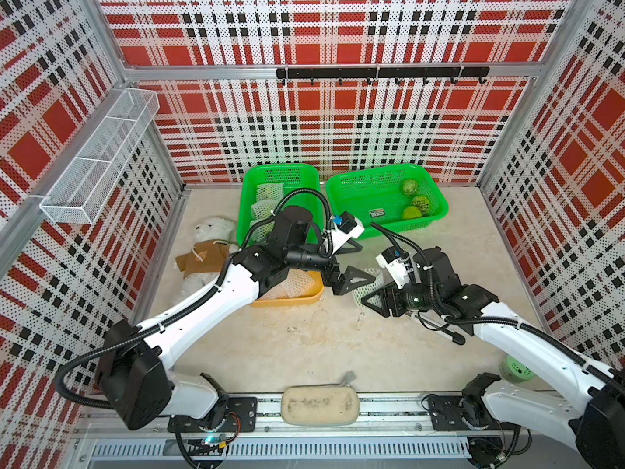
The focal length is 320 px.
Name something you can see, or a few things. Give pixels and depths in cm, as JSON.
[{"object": "beige sponge block", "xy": [308, 406], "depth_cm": 72.2}, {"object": "black hook rail", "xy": [368, 73], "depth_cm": 90.0}]
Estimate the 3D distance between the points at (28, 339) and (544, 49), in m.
1.408
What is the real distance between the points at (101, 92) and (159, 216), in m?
0.446
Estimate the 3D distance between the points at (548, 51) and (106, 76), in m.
1.205
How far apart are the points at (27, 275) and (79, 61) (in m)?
0.506
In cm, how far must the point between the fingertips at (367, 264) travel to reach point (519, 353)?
30.2
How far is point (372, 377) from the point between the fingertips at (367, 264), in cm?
32.2
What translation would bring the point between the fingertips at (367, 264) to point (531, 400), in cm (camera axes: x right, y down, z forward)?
26.0, 21.2, -14.0
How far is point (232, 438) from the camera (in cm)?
71.7
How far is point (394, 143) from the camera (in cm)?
115.9
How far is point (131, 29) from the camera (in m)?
0.840
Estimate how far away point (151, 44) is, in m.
0.868
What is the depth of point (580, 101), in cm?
81.7
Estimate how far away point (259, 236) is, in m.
0.615
